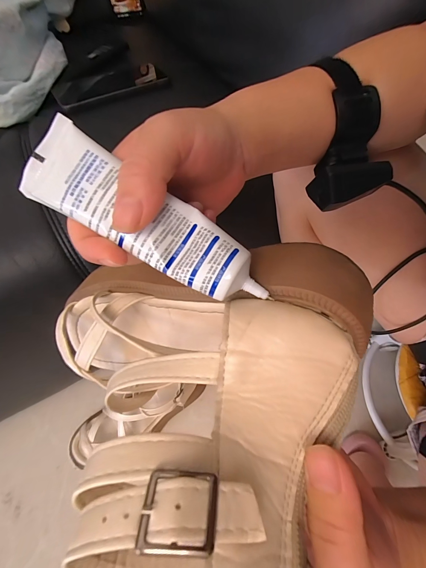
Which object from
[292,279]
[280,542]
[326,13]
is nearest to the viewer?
[280,542]

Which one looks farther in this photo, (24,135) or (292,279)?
(24,135)

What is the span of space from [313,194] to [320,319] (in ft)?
0.444

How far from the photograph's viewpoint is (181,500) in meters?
0.089

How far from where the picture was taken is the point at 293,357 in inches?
5.05

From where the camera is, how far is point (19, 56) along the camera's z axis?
15.29 inches

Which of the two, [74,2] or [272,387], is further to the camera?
[74,2]

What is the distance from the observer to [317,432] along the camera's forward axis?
11.9 centimetres

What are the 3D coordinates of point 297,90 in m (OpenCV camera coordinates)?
(0.062, -0.136, 0.175)

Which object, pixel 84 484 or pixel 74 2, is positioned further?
pixel 74 2

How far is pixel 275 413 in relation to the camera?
121 millimetres

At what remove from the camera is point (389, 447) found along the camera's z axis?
0.485m

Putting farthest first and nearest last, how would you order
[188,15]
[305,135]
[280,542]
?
[188,15] → [305,135] → [280,542]

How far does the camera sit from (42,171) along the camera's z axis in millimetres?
148

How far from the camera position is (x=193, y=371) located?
0.424 feet

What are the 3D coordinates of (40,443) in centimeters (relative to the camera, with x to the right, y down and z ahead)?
(-31.2, 29.3, 58.0)

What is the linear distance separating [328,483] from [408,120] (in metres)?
0.257

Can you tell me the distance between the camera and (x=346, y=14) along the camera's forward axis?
269 mm

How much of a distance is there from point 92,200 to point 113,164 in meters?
0.021

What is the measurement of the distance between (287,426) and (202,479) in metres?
0.043

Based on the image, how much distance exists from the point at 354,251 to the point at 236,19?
1.179 feet

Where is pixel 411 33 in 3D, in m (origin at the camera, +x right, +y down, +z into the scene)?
(0.163, -0.204, 0.189)

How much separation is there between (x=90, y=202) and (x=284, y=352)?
120 millimetres
